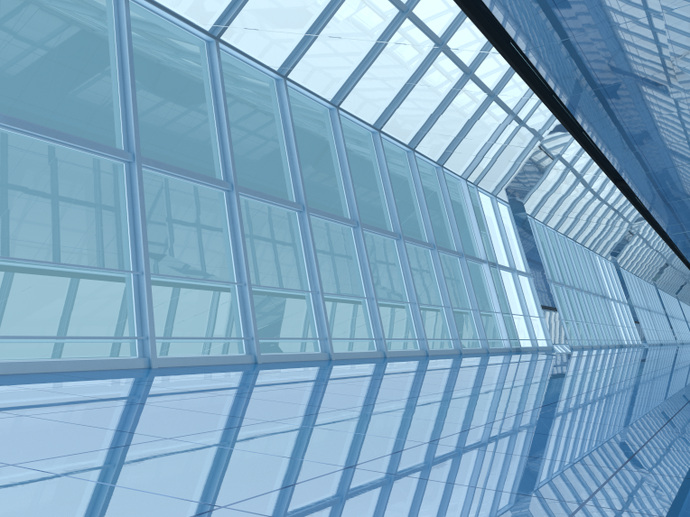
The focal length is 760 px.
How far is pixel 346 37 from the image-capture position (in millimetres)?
9288

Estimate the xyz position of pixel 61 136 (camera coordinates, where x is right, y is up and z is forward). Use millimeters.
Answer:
(-2952, 1252, 7973)

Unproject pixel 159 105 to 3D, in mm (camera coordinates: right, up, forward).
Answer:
(-11716, 9486, 47608)

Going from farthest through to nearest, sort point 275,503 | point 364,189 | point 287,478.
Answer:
1. point 364,189
2. point 287,478
3. point 275,503

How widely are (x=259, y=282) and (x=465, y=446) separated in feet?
117

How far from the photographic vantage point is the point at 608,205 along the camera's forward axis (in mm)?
19840

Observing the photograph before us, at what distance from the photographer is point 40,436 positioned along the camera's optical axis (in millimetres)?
4042

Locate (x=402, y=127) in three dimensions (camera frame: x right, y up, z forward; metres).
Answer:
(1.16, 2.59, 15.31)

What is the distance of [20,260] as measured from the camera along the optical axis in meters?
7.23

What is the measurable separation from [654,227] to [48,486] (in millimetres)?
22605

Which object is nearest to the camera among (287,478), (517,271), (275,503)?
(275,503)

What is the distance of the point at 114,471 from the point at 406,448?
1.59m

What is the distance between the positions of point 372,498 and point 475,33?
5.85 m

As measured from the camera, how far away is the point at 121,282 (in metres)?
46.4

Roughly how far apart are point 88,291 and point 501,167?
117 feet

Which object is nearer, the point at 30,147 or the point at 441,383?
the point at 441,383

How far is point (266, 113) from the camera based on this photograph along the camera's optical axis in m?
43.3

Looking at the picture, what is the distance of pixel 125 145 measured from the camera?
897 cm

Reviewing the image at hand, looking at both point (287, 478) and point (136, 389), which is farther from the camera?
point (136, 389)

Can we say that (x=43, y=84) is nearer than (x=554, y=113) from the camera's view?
No

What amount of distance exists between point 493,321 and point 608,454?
33.3 metres

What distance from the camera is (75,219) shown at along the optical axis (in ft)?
160

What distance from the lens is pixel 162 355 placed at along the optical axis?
144 ft
